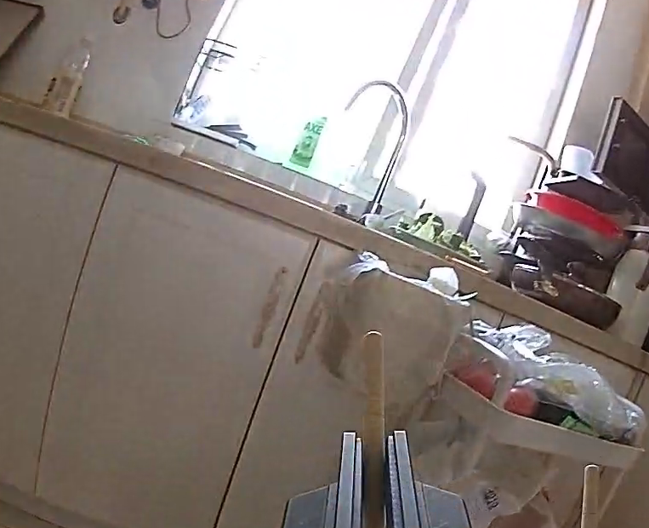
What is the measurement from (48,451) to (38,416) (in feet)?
0.236

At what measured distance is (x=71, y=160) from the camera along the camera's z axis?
81.9 cm

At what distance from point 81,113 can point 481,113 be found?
1175 millimetres

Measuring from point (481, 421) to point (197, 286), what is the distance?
500mm

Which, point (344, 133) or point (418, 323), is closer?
point (418, 323)

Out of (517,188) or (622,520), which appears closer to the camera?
(622,520)

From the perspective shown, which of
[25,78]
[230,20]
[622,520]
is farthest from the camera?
[230,20]

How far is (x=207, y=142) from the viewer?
1371mm

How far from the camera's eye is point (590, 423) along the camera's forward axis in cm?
66.5

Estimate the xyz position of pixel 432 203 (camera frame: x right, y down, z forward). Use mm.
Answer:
(316, -180, 1521)

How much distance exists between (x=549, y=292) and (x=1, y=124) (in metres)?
1.093

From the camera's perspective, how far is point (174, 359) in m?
0.867

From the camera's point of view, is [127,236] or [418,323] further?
[127,236]

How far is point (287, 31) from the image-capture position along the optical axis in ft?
4.777

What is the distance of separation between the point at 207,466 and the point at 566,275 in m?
0.841

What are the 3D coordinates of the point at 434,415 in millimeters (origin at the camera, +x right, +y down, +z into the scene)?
(176, 242, 805)

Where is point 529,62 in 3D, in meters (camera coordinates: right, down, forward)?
(0.660, -0.681, 1.553)

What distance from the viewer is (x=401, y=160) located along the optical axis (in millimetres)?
1514

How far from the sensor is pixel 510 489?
26.90 inches

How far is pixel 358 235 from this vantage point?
2.892 feet

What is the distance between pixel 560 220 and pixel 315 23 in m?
0.913

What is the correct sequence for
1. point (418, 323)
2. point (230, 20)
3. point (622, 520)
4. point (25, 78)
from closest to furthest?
point (418, 323)
point (622, 520)
point (25, 78)
point (230, 20)

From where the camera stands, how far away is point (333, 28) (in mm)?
1479
